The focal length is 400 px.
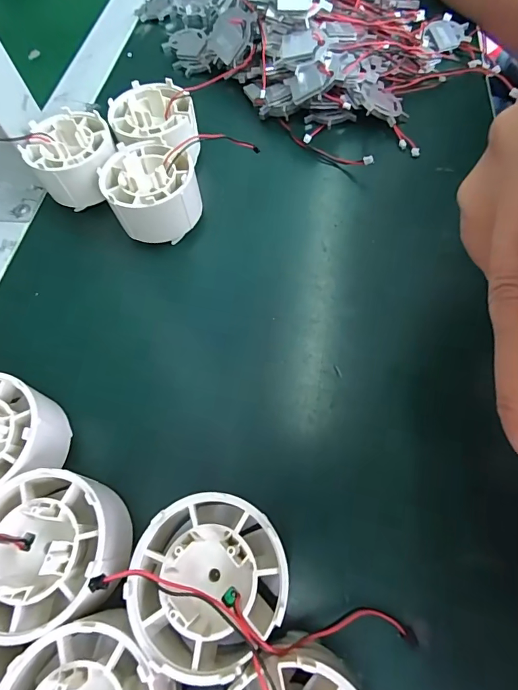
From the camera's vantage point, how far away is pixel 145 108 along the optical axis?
25.2 centimetres

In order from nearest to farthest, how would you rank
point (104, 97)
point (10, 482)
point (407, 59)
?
point (10, 482)
point (407, 59)
point (104, 97)

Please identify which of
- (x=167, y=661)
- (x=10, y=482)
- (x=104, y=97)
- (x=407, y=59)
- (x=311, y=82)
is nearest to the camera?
(x=167, y=661)

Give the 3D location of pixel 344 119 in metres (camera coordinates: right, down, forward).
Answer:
(0.059, -0.157, 0.269)

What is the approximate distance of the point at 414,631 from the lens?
0.156 m

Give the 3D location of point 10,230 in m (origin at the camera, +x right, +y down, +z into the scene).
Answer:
(-0.159, -0.074, 0.255)

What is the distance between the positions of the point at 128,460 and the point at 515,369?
17.2cm

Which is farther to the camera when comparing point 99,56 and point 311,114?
point 99,56

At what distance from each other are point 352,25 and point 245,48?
0.076 meters

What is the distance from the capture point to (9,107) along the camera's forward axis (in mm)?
233

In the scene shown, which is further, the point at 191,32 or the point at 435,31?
the point at 191,32

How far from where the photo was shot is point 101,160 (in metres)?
0.232

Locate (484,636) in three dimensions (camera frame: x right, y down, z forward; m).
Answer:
(0.084, 0.108, 0.156)

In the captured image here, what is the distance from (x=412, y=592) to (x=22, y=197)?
310 millimetres

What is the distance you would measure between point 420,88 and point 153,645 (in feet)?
1.131

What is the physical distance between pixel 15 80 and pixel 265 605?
0.305 meters

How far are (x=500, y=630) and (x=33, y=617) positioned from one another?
0.166m

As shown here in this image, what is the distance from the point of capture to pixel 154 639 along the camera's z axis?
0.436 feet

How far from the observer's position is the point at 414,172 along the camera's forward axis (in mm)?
253

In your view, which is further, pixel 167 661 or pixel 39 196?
pixel 39 196

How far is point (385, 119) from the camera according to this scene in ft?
0.850

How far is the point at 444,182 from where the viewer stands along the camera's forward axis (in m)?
0.248

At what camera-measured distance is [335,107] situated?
267mm
